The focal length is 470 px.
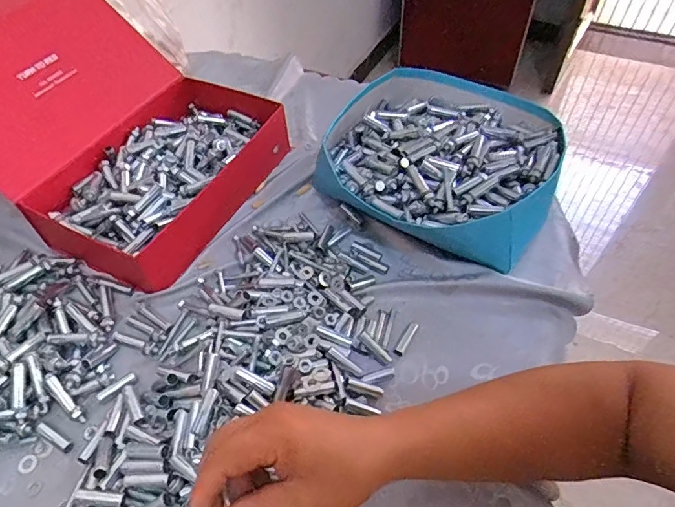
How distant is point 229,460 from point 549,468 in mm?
249

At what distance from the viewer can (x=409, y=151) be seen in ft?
1.85

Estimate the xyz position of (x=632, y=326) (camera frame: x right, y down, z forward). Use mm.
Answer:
(869, 216, 1375)

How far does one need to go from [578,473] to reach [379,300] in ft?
0.79

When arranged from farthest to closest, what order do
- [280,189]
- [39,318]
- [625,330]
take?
[625,330] → [280,189] → [39,318]

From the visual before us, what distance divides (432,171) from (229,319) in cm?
27.8

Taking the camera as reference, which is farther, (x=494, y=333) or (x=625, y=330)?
(x=625, y=330)

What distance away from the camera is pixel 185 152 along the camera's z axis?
1.967 feet

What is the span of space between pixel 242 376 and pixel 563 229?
1.442 ft

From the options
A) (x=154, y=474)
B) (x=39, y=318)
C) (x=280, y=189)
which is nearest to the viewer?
(x=154, y=474)

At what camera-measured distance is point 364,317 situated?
508 mm

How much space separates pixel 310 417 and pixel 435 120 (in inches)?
17.61

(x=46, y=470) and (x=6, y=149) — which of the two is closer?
(x=46, y=470)

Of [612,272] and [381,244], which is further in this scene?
[612,272]

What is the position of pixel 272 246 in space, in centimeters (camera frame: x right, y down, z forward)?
(-8.0, -0.8, 57.1)

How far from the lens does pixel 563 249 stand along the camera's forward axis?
22.51 inches

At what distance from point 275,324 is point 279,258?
0.343ft

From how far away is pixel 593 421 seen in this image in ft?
1.16

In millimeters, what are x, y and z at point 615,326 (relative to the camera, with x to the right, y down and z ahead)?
(821, 217, 1378)

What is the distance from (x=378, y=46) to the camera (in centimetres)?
197.6

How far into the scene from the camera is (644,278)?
144.4cm

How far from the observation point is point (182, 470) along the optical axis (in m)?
0.38

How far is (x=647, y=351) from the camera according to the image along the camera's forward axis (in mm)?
1376
